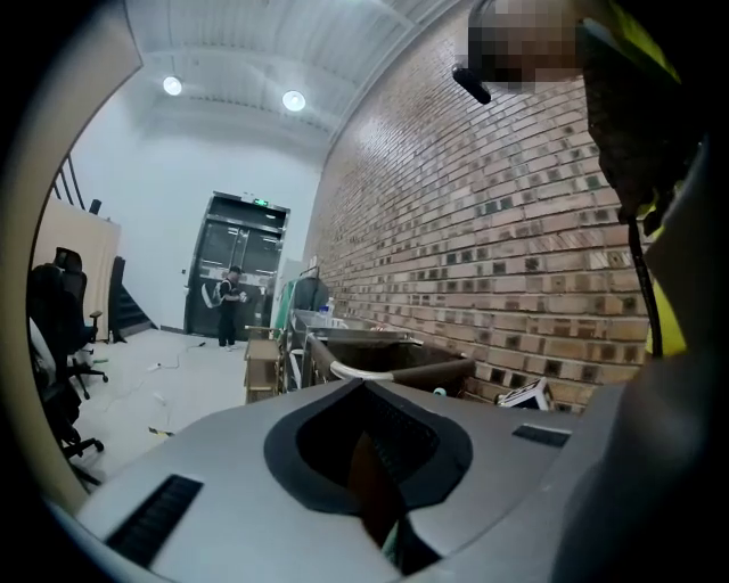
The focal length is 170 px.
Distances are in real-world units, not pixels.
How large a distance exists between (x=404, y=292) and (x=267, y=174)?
4.709 metres

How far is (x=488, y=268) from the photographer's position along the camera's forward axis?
550 millimetres

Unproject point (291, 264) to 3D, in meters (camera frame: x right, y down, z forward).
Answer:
(-1.491, -0.543, 3.259)

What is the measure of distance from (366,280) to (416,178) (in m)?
0.780

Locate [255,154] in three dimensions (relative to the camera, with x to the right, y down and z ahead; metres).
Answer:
(-2.787, -3.502, 3.220)

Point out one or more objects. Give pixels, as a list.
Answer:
- person (230, 301)

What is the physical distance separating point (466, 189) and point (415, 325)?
2.235ft

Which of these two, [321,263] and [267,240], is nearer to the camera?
[321,263]

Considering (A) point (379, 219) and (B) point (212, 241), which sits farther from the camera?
(B) point (212, 241)

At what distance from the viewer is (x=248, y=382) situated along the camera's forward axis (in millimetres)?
1132

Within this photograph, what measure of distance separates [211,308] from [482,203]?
4.824m

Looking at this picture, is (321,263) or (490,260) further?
(321,263)

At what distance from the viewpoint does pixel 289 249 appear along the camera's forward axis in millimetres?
3890

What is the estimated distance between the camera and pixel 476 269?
0.589m

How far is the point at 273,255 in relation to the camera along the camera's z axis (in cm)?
381.7

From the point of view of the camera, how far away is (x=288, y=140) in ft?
11.704

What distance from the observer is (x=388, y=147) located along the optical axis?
1.263m

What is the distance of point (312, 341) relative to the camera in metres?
0.462
